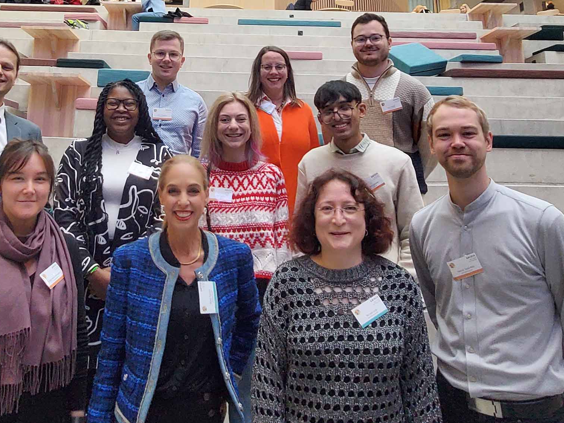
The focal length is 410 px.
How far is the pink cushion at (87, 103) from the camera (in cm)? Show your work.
Edges: (74, 103), (96, 104)
Physical size ≈ 16.6 cm
Size in the image = √((96 - 74)² + (104 - 103)²) = 22 px
Distance from the camera = focal length × physical size / size in the image = 410 × 16.6 / 22 = 309.4 cm
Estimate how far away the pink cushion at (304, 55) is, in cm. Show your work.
Edges: (288, 55), (322, 55)
Physical size ≈ 36.0 cm
Size in the image = 322 - 288 = 34 px
Distance from the camera = focal length × physical size / size in the image = 410 × 36.0 / 34 = 434.1 cm
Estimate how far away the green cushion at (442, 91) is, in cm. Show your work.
Edges: (429, 91), (463, 91)
Physical size ≈ 27.7 cm
Size in the image = 463 - 429 = 34 px
Distance from the camera = focal length × physical size / size in the image = 410 × 27.7 / 34 = 334.0 cm
